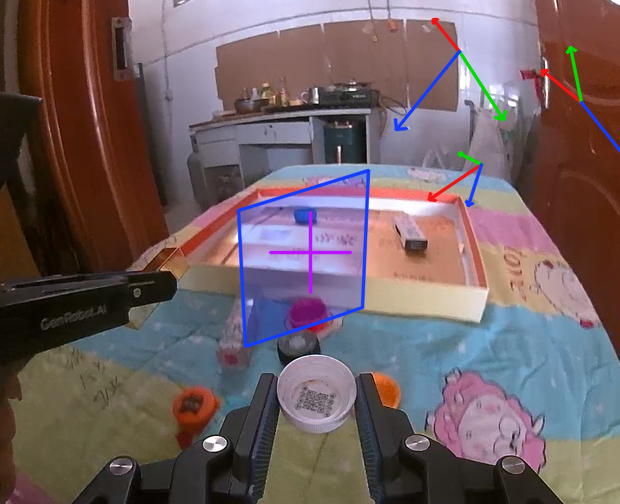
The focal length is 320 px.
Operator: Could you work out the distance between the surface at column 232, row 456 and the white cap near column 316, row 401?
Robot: They're about 5 centimetres apart.
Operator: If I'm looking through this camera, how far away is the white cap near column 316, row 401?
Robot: It's 11 centimetres away.
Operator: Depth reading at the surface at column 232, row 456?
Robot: It's roughly 7 centimetres from the lens.
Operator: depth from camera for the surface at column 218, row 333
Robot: The surface at column 218, row 333 sits about 24 centimetres away.
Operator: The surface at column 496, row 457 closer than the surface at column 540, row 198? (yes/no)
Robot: yes
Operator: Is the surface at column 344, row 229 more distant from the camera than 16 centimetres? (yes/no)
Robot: yes
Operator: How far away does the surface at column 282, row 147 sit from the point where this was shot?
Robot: 213 centimetres or so.
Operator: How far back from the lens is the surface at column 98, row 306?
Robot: It's roughly 10 centimetres from the lens.
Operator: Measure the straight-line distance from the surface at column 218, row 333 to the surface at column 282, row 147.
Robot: About 205 centimetres apart.
